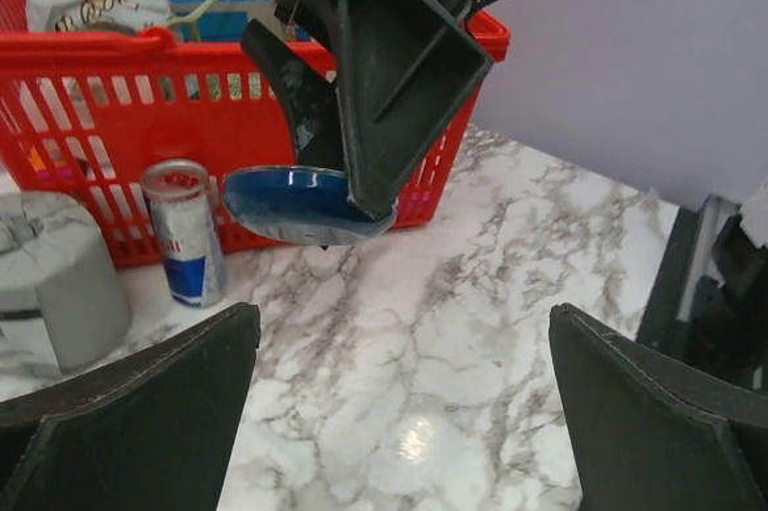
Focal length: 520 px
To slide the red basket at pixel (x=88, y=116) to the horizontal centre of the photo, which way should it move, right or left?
right
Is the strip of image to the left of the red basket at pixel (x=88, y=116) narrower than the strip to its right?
yes
